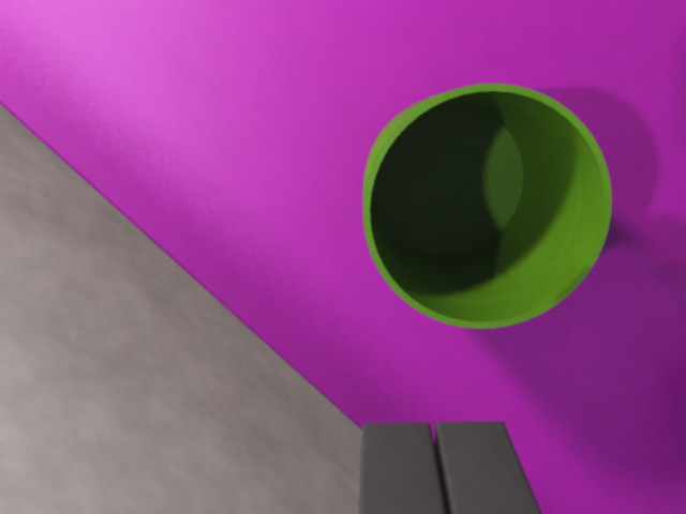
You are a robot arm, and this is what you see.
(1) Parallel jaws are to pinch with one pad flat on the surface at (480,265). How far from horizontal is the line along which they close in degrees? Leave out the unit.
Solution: 1
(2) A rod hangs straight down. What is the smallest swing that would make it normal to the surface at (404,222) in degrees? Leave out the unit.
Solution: 0
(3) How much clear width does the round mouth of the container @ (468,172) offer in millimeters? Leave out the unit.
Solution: 62
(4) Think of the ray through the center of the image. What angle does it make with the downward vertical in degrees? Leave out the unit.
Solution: 13
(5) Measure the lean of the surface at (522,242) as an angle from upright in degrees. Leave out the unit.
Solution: 1
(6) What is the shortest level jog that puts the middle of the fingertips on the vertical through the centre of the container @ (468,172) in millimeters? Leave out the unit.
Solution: 31
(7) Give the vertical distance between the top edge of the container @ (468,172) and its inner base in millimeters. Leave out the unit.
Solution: 81
